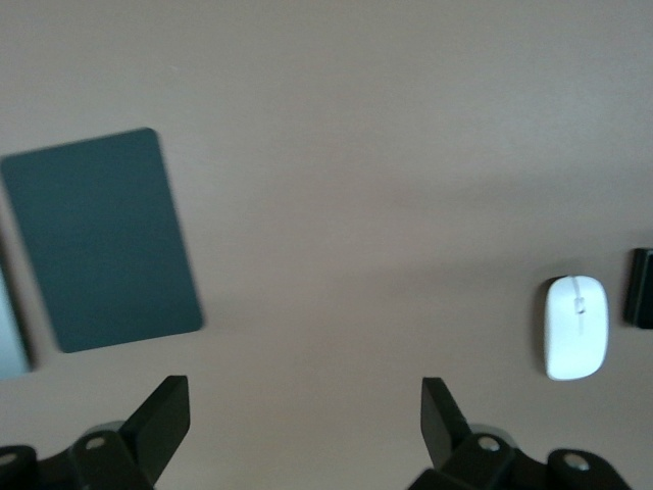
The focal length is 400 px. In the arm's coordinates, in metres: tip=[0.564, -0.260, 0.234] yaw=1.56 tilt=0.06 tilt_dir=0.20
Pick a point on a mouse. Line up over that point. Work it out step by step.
Mouse: pixel (576, 321)
Spot straight below the gripper: (316, 276)
Gap right in the picture: about 0.259 m
Gap up in the picture: about -0.046 m
Picture right, in the arm's axes = (cos(yaw), sin(yaw)) = (cos(1.56), sin(1.56)) = (0.011, 1.000)
Picture up, in the arm's axes = (-sin(yaw), cos(yaw)) = (-1.000, 0.011)
Move = gap right * picture right + gap up * picture up = 0.259 * (0.011, 1.000) + (-0.046) * (-1.000, 0.011) = (0.049, 0.258) m
Target = tip + move = (0.564, -0.260) + (0.049, 0.258) = (0.613, -0.002) m
Distance to move = sqrt(0.049^2 + 0.258^2) = 0.263 m
Lined up to begin with (within 0.02 m)? 0.263 >= 0.02, so no
